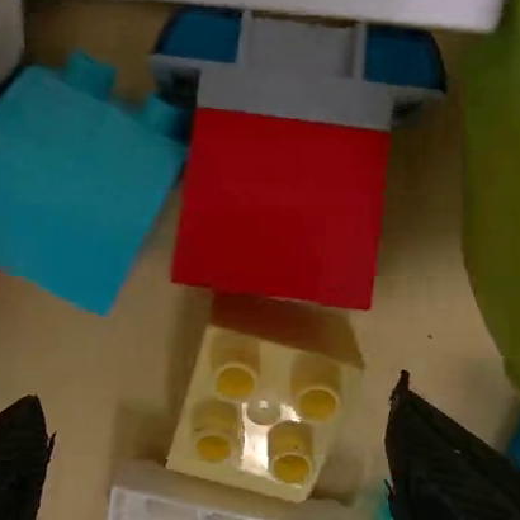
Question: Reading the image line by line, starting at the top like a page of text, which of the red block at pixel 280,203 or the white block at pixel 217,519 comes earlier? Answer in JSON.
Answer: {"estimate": "the red block"}

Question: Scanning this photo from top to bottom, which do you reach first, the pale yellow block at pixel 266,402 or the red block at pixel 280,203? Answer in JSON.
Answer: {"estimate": "the red block"}

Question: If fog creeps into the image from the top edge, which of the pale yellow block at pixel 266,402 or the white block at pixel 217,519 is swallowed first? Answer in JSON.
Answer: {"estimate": "the pale yellow block"}

